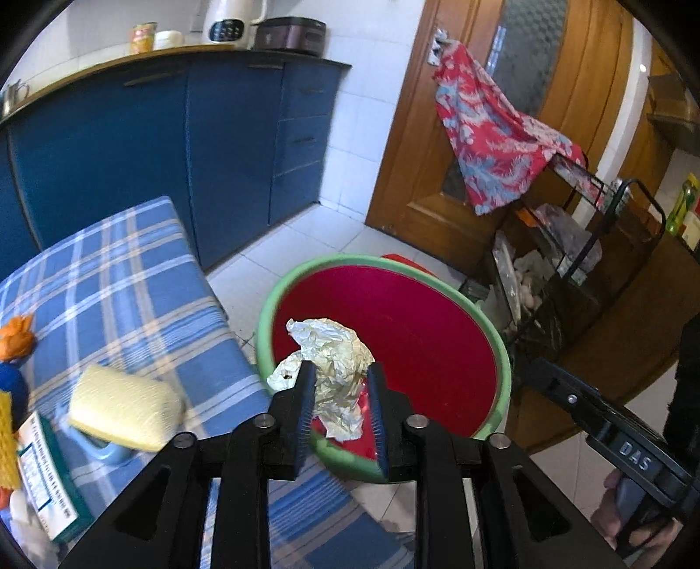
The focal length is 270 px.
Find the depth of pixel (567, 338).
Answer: Looks like 24.2 inches.
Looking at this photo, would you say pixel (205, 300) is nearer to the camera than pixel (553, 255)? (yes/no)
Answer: yes
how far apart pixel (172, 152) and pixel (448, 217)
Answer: Estimated: 43.0 inches.
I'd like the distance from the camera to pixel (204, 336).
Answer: 7.3 inches or so.
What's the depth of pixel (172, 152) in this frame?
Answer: Depth: 20.8 inches.
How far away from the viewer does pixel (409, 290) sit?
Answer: Estimated at 13.3 inches.
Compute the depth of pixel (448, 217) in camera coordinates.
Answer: Roughly 43.9 inches.
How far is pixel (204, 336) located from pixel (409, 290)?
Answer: Roughly 9.6 inches.
